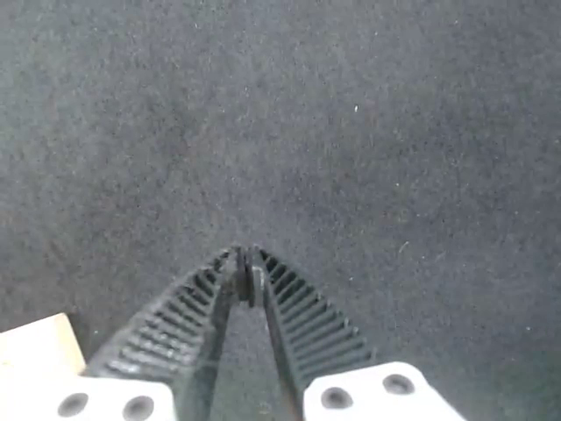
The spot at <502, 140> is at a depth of 5 inches.
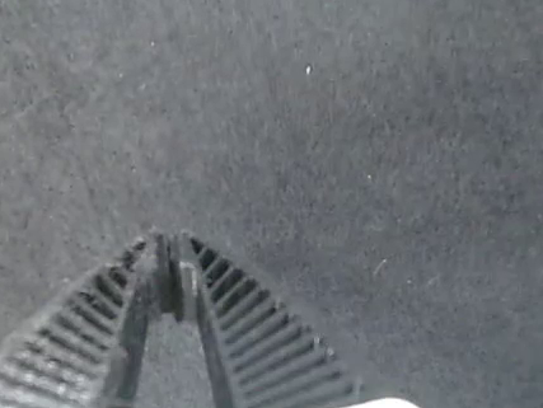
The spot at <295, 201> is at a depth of 6 inches.
